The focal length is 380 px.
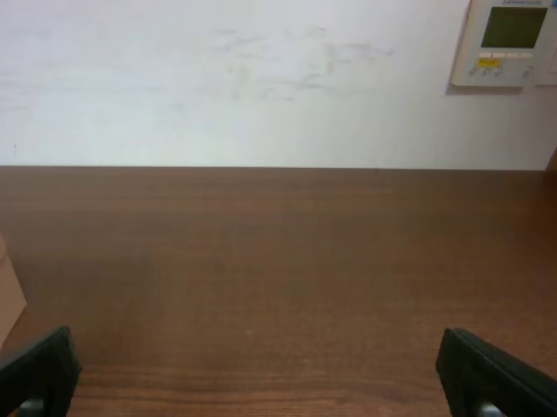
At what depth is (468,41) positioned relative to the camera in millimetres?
553

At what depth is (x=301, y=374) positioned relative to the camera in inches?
11.16

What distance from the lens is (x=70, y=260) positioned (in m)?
0.387

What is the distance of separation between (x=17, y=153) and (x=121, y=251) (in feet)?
1.116

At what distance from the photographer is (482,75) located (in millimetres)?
582

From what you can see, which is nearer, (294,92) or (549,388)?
(549,388)

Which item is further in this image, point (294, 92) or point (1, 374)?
point (294, 92)

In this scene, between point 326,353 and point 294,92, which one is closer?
point 326,353

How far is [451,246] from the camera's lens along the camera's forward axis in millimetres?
450

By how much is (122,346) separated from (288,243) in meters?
0.208

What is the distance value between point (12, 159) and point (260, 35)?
0.447m

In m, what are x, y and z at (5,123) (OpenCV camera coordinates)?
(-0.427, -0.133, 0.563)

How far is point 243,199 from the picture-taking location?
0.526m

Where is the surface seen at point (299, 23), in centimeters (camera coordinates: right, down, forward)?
(3.0, -26.2, 53.2)

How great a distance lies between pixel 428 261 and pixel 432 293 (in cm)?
5.5

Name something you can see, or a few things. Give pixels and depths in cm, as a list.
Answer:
- wall (183,81): 55.7 cm
- control panel (519,43): 56.1 cm

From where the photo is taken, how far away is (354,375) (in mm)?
286

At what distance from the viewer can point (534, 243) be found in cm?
46.5
